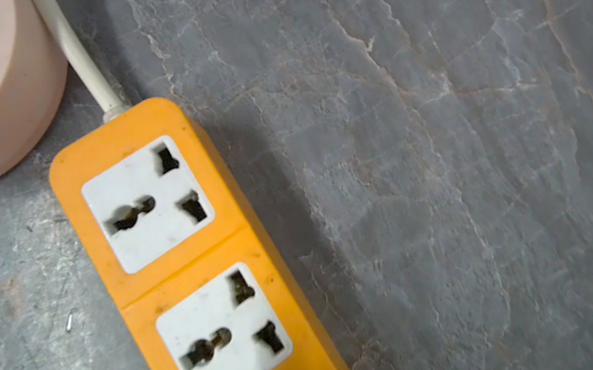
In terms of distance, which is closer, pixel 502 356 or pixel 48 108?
pixel 502 356

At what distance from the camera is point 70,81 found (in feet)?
0.60

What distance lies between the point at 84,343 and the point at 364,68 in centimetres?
15.7

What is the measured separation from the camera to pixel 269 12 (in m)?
0.18

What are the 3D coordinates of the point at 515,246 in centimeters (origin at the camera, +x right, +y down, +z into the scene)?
(9.7, 2.6, 15.6)

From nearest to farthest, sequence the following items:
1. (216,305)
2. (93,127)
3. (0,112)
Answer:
1. (216,305)
2. (0,112)
3. (93,127)

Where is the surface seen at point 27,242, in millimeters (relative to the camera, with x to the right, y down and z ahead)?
(-105, 22, 174)

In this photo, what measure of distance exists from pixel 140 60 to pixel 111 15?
0.02 metres

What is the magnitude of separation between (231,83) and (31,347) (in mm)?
125

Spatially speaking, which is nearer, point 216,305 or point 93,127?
point 216,305

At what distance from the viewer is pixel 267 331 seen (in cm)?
13.6

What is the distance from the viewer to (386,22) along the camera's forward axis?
0.18 metres

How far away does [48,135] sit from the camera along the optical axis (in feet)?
0.59

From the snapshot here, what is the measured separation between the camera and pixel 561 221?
155 mm

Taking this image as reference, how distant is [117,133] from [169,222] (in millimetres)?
35

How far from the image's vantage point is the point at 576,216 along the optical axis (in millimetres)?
155

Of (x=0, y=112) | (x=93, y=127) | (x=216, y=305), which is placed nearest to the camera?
(x=216, y=305)

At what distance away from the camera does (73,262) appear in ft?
0.56

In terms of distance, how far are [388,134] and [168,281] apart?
10.3cm

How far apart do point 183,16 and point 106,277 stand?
111 mm

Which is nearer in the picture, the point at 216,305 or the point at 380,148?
the point at 216,305

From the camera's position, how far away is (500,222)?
0.518 feet

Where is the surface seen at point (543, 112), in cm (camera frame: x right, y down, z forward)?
(11.7, -3.2, 16.3)
